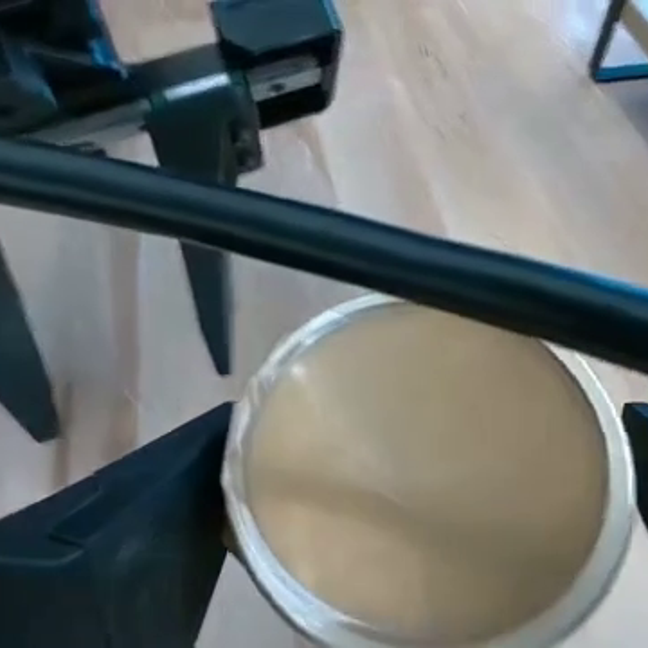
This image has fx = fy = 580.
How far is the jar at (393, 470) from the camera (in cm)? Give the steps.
Real span ~ 6.3 cm
Edge pixels: (222, 470), (632, 470)
Span in the image = 632 - 222 = 410 px
Depth = focal length * real span / span in the image = 580 * 6.3 / 410 = 8.9 cm
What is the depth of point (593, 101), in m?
0.31
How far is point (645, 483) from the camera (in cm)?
9.7
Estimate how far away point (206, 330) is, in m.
0.17
